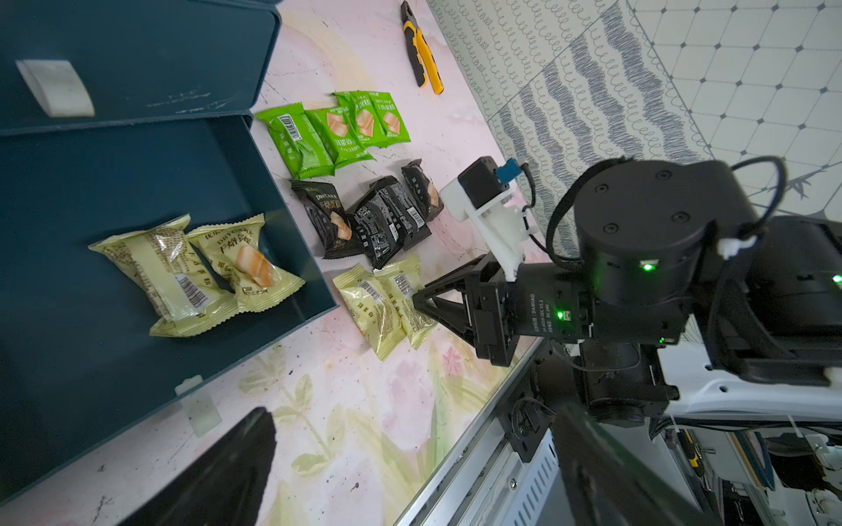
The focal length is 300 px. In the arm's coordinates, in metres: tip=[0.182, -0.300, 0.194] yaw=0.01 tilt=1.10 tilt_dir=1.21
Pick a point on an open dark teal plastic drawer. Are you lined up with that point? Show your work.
Open dark teal plastic drawer: at (137, 182)
Spot straight below the gripper: (278, 429)
Gap right in the image ≈ -0.134 m
Gap up in the image ≈ 0.147 m
Image right, in the arm's axes = (cos(yaw), sin(yaw)) = (cos(0.01), sin(0.01)) = (1.000, 0.010)
Image up, in the arm's axes = (-sin(yaw), cos(yaw)) = (-0.010, 1.000)
Move = gap right × image right + gap up × image up = -0.134 × (1.000, 0.010) + 0.147 × (-0.010, 1.000) = (-0.135, 0.146) m
New position = tip + move = (0.182, -0.300) + (-0.135, 0.146) = (0.047, -0.154) m
Length of the move = √((-0.135)² + 0.146²) = 0.199 m
Lined up (within 0.02 m)? 0.199 ≥ 0.02, so no
